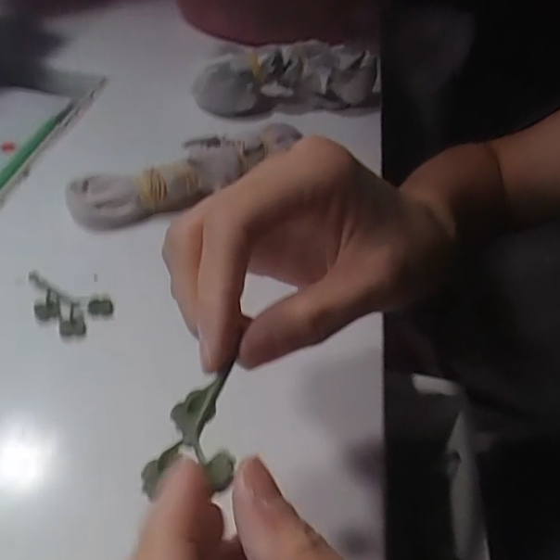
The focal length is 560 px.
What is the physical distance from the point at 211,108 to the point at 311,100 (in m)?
0.09

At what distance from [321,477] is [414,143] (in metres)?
0.66

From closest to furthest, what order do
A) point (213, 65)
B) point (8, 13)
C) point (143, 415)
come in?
point (213, 65) → point (8, 13) → point (143, 415)

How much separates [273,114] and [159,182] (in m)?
0.16

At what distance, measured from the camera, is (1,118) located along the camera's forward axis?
1.419 feet

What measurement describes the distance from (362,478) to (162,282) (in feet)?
1.12

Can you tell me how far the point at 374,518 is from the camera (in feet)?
0.82

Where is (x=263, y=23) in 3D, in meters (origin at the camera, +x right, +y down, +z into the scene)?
(-0.016, -0.248, 0.542)

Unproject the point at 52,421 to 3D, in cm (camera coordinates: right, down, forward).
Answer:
(-24.0, 14.9, 59.0)

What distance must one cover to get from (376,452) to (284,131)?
0.23m

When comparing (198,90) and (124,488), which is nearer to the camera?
(198,90)

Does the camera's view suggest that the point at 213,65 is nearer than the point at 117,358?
Yes

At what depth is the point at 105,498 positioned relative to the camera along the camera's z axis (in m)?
0.63

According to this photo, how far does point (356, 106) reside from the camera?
0.51m

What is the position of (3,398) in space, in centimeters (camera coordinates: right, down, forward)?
(-27.4, 11.7, 55.3)

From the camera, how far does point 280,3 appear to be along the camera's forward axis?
1.721 feet

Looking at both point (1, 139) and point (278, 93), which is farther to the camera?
point (278, 93)

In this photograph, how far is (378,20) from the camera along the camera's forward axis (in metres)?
0.67

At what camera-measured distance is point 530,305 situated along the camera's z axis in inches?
17.07

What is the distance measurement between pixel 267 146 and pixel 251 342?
246mm

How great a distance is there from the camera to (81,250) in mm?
484

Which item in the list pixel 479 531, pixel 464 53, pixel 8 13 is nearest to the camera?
pixel 479 531

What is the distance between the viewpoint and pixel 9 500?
0.58 meters
